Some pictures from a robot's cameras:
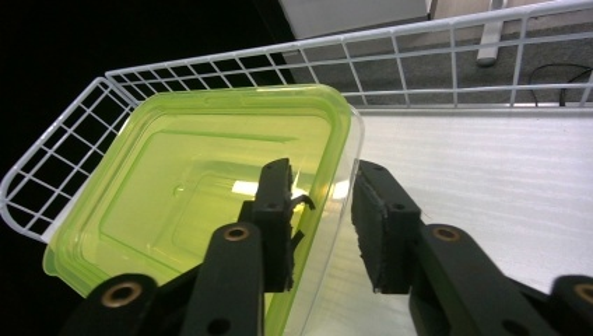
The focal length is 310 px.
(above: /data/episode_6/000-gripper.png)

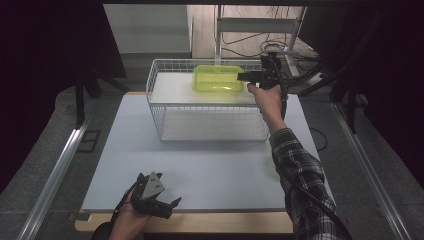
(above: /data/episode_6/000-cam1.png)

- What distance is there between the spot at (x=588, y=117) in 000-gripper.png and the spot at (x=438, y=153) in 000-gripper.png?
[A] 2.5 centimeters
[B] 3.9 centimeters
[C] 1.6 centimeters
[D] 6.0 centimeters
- D
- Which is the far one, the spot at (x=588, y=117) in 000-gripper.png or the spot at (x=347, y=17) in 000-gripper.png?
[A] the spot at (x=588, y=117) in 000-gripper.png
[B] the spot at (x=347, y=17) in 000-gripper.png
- B
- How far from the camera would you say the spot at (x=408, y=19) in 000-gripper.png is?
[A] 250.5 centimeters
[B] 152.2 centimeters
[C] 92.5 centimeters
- B
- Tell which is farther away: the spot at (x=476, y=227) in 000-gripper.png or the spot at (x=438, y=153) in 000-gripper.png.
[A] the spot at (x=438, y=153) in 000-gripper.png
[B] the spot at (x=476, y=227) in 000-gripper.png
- A
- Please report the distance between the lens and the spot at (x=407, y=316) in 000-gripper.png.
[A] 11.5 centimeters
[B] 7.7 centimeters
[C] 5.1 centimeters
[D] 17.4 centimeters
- A
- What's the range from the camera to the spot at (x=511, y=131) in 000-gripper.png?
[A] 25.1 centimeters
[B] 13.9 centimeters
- B
